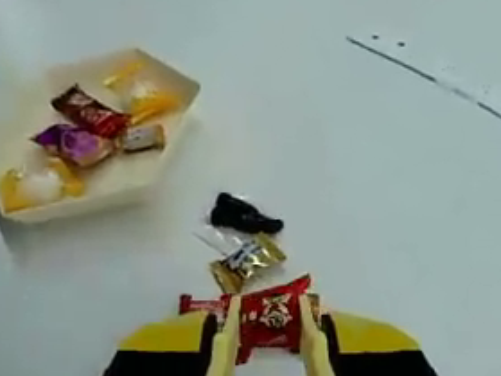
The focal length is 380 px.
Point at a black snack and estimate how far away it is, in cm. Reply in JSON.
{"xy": [232, 213], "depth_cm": 26.0}
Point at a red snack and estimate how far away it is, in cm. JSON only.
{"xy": [76, 105], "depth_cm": 33.1}
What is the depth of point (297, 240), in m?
0.25
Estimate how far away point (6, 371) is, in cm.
17.0
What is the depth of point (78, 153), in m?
0.28
